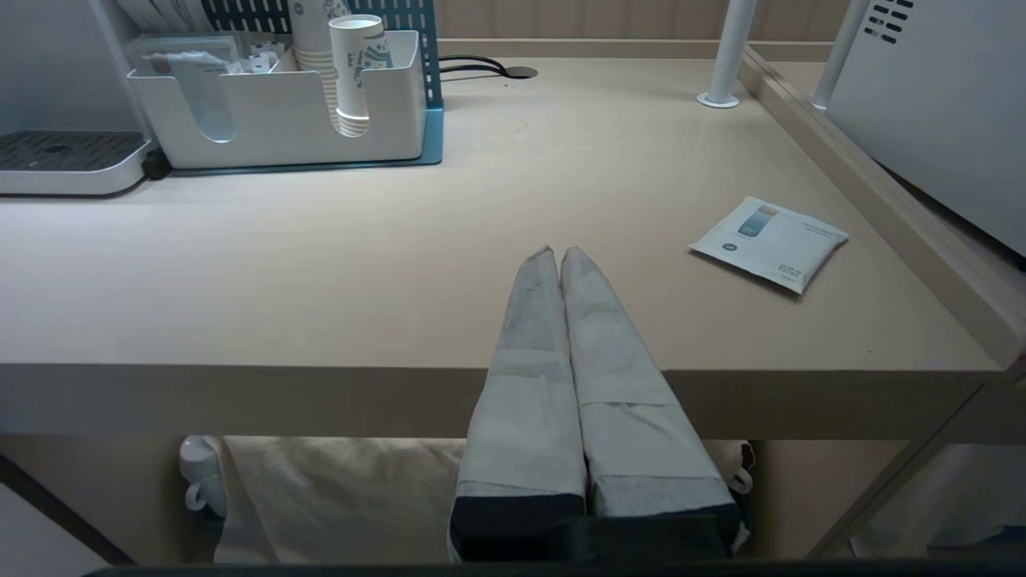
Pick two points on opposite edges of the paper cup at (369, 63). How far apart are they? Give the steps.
True size ≈ 5.5 cm
Edges: (336, 68), (391, 61)
Size in the image = √((391 - 336)² + (68 - 61)²) = 55 px
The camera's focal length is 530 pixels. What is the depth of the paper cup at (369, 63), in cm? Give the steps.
Depth = focal length · true size / size in the image = 530 · 5.5 / 55 = 53.0 cm
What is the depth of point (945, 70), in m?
0.484
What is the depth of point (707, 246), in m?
0.459
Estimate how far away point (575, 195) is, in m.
0.532
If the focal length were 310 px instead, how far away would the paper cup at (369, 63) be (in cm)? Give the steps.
Depth = focal length · true size / size in the image = 310 · 5.5 / 55 = 31.0 cm
